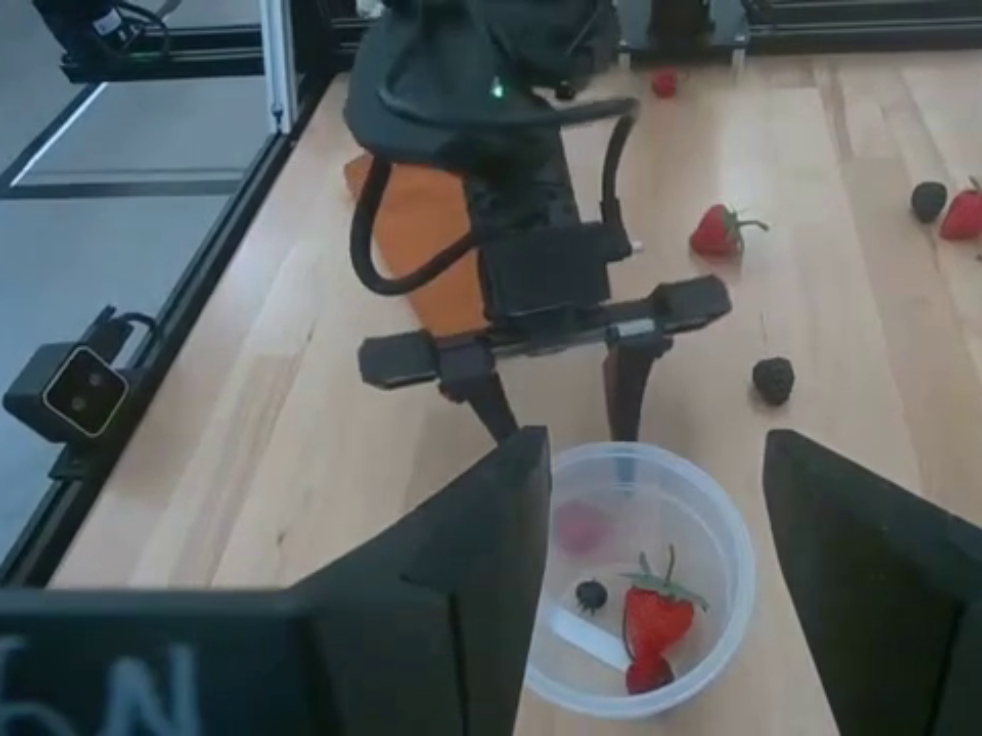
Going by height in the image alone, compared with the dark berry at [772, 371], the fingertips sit lower.
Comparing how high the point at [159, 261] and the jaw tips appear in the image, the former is higher.
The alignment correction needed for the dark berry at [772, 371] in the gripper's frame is 9 cm to the right and 8 cm down.
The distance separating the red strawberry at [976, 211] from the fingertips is 44 cm.
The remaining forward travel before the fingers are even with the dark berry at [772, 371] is 26 cm.
